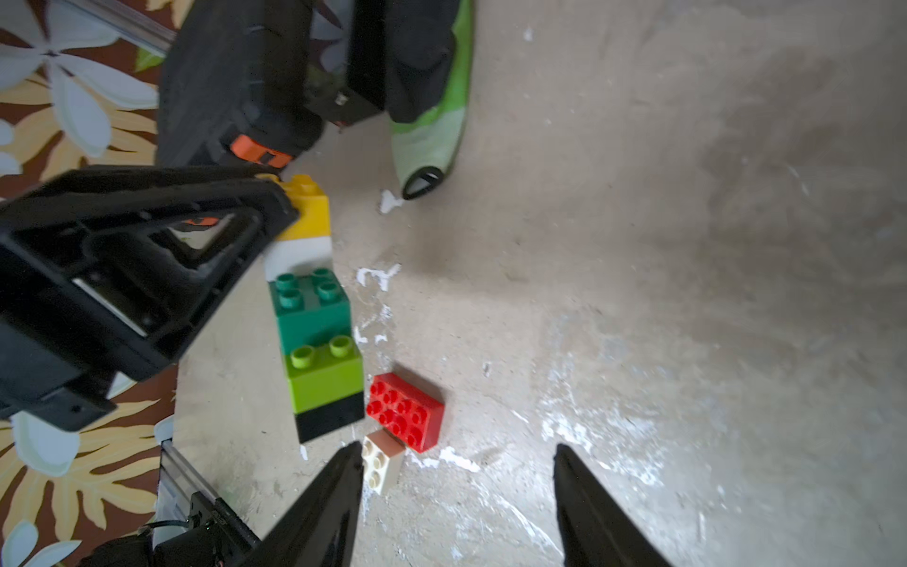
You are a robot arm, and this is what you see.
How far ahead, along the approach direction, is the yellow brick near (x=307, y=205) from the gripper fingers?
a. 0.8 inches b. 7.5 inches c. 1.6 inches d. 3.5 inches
d.
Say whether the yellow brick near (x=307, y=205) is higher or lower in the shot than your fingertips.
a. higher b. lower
a.
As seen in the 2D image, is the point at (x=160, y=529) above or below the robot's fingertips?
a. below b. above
a.
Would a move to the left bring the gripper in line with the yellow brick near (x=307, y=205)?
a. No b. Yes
b.
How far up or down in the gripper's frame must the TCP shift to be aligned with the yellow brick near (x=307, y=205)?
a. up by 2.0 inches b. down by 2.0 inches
a.
